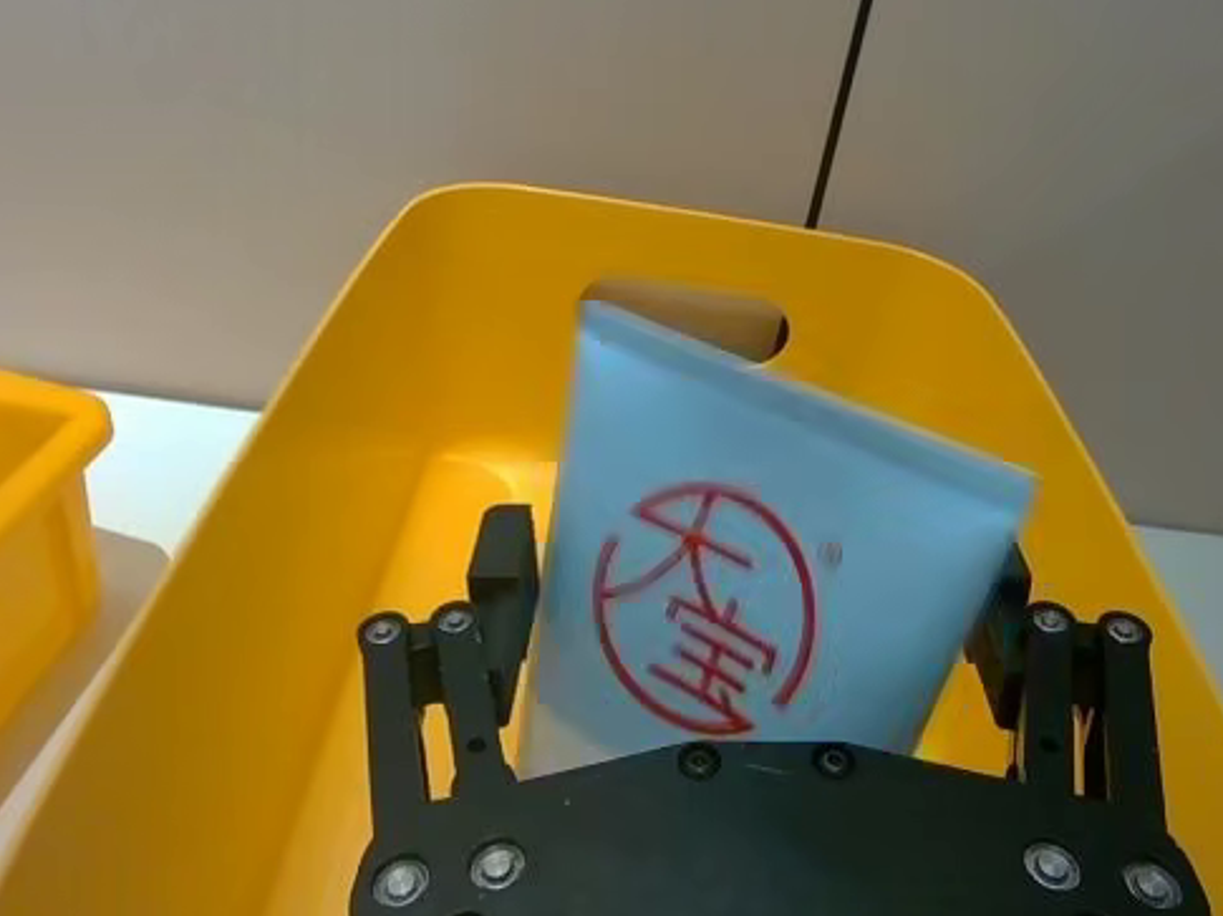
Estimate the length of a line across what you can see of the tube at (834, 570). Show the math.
True span ≈ 6.8 cm
Endpoints: (550, 533), (988, 590)
Span in the image = √((988 - 550)² + (590 - 533)²) = 442 px
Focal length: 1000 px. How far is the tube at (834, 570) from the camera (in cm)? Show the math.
Distance = focal length · true span / span in the image = 1000 · 6.8 / 442 = 15.4 cm
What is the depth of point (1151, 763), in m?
0.130
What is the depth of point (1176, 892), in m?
0.109
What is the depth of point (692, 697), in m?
0.153
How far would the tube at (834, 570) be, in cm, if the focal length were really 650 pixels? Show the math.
Distance = focal length · true span / span in the image = 650 · 6.8 / 442 = 10.0 cm
